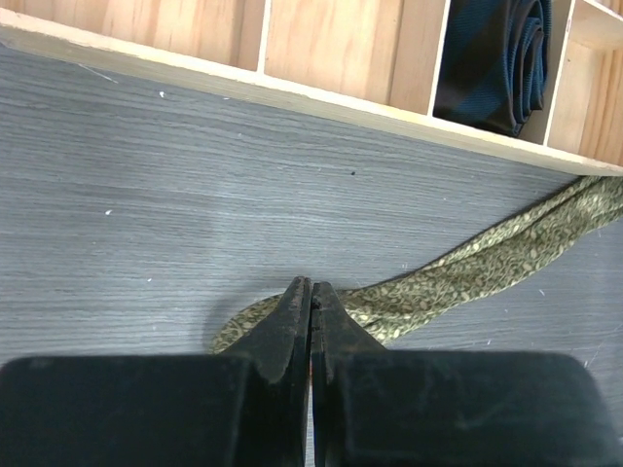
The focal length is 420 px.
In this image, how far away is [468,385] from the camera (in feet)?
0.11

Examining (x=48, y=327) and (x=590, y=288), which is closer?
(x=48, y=327)

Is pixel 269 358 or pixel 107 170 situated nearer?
pixel 269 358

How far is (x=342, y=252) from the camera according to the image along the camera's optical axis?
0.985 feet

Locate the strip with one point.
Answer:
[488,263]

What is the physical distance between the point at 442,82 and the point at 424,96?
0.077 ft

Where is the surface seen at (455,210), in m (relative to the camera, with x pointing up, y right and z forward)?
(0.018, 0.116, 0.338)

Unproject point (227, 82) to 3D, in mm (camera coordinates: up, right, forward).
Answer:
(76, -42, 211)

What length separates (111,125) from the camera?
0.23 m

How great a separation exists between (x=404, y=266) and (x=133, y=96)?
8.60 inches

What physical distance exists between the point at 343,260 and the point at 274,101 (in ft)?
0.39

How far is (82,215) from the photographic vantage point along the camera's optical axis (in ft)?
0.75

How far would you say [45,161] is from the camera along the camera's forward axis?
0.715 ft

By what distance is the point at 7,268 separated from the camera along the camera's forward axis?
21.8cm

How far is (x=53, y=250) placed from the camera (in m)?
0.23

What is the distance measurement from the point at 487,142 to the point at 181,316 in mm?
229

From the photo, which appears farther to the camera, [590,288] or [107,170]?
[590,288]

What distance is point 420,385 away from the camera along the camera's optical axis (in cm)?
3.2
